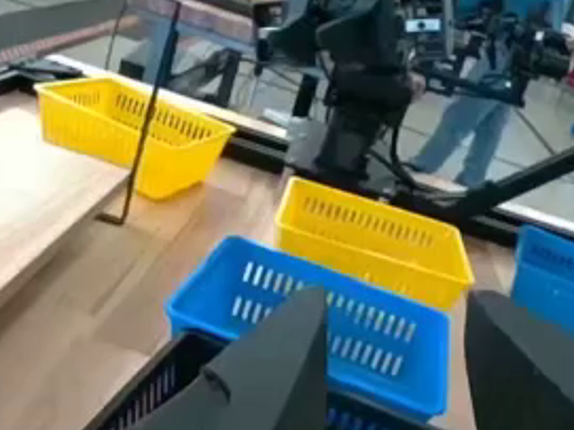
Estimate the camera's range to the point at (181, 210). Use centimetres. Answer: Approximately 61.3 centimetres.
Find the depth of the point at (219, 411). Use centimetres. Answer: Approximately 6.7 centimetres.
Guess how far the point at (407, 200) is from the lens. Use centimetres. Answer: Approximately 77.1 centimetres.
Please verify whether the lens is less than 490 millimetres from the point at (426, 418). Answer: Yes.
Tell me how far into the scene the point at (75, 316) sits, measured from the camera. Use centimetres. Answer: Approximately 43.2 centimetres.
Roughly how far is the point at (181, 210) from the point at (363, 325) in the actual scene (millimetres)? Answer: Approximately 227 millimetres.
